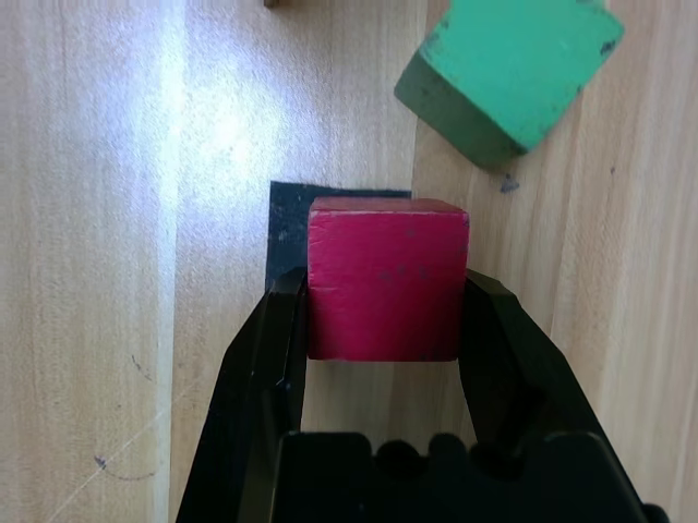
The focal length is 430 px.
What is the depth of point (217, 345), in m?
0.157
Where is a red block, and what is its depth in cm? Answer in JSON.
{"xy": [387, 278], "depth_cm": 11.1}
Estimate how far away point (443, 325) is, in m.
0.114
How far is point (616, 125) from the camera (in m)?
0.154
